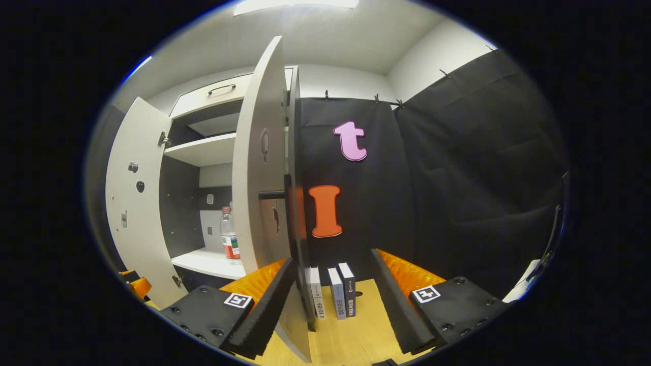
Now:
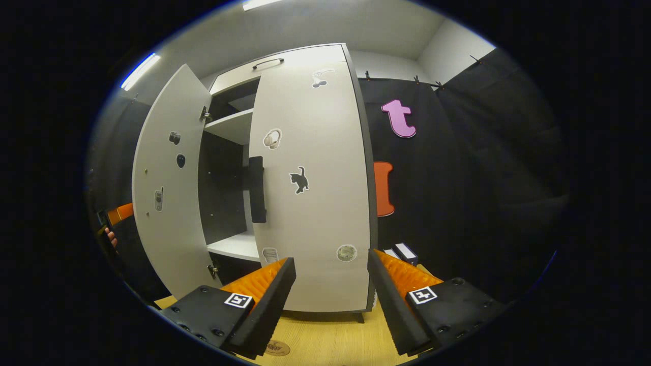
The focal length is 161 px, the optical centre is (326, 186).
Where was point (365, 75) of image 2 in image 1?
[324, 94]
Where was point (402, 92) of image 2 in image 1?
[358, 112]
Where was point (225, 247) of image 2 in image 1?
[186, 261]
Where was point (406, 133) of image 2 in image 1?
[356, 156]
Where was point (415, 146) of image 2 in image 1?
[365, 168]
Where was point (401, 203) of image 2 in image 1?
[348, 224]
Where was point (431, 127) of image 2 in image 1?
[383, 149]
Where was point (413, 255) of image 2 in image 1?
[351, 275]
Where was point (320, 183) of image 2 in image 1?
hidden
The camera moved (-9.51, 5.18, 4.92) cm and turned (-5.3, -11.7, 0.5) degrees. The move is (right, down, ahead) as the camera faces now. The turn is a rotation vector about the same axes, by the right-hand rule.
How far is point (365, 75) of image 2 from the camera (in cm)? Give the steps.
Match in image 1: (324, 94)
Lens distortion: too large to triangulate
Estimated depth ≈ 84.7 cm
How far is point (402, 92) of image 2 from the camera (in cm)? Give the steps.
Match in image 1: (358, 112)
Lens distortion: too large to triangulate
Estimated depth ≈ 78.1 cm
